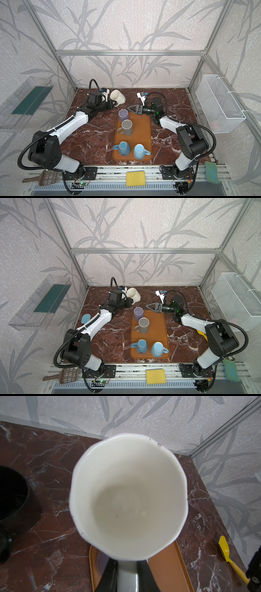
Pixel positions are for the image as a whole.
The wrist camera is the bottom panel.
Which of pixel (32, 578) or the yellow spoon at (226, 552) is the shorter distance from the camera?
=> Pixel (32, 578)
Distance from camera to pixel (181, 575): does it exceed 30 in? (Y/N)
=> N
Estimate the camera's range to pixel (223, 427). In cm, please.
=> Around 59 cm
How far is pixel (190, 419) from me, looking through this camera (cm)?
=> Around 50 cm
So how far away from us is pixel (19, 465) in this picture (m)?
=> Around 0.25 m
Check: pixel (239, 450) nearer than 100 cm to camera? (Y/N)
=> Y
